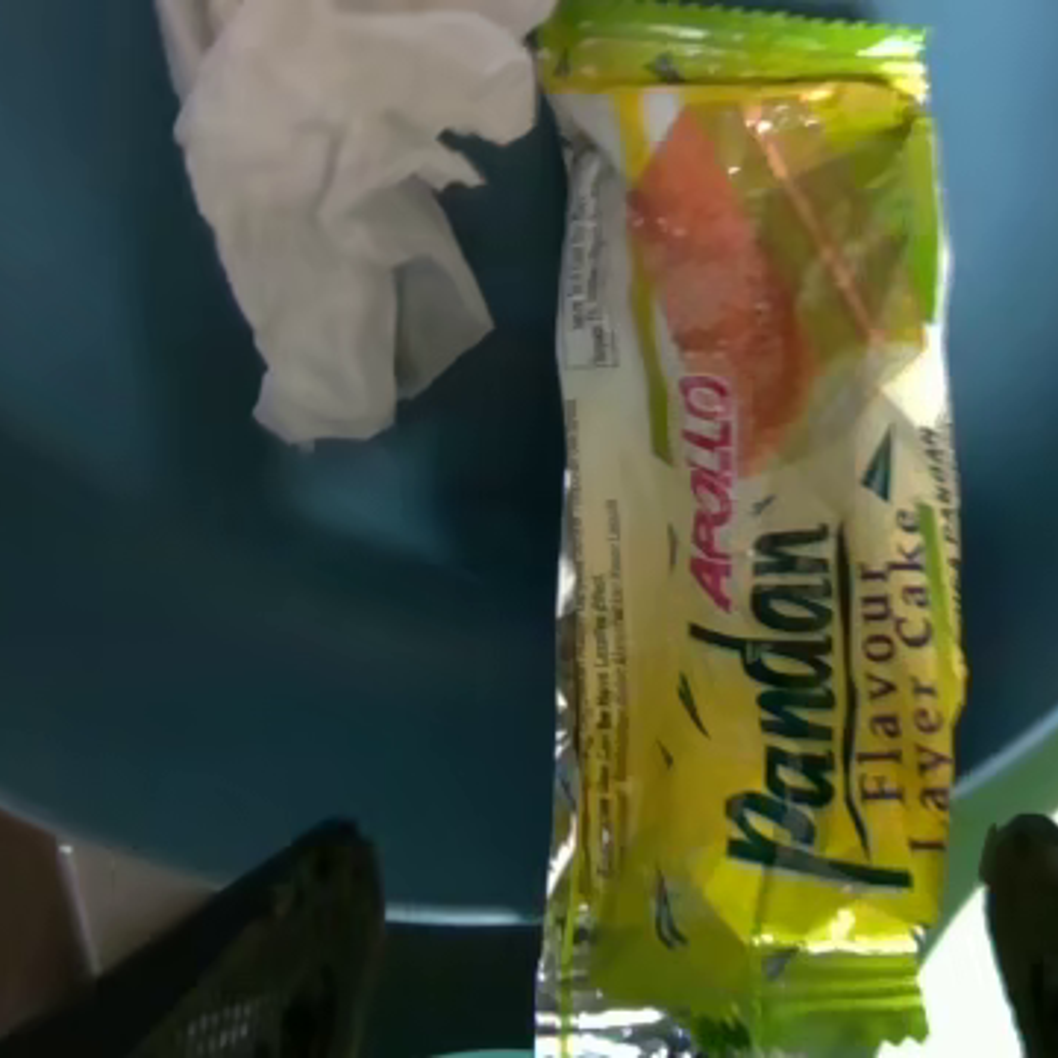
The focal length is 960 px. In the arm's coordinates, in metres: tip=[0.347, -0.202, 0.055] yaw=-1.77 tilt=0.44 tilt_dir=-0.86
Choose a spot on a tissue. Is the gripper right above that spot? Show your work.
Tissue: pixel (324, 83)
Spot straight below the gripper: (648, 841)
Offset right in the picture ≈ -0.033 m
Offset up in the picture ≈ 0.080 m
Picture right, in the arm's axes = (cos(yaw), sin(yaw)) = (cos(-1.77), sin(-1.77)) = (-0.198, -0.980)
Picture up, in the arm's axes = (-sin(yaw), cos(yaw)) = (0.980, -0.198)
Move = offset right · picture right + offset up · picture up = -0.033 · (-0.198, -0.980) + 0.080 · (0.980, -0.198) = (0.085, 0.017) m
Goal = tip + move = (0.347, -0.202) + (0.085, 0.017) = (0.432, -0.185) m
Distance to move = √(0.085² + 0.017²) = 0.087 m
Lined up (within 0.02 m)? 0.087 ≥ 0.02, so no
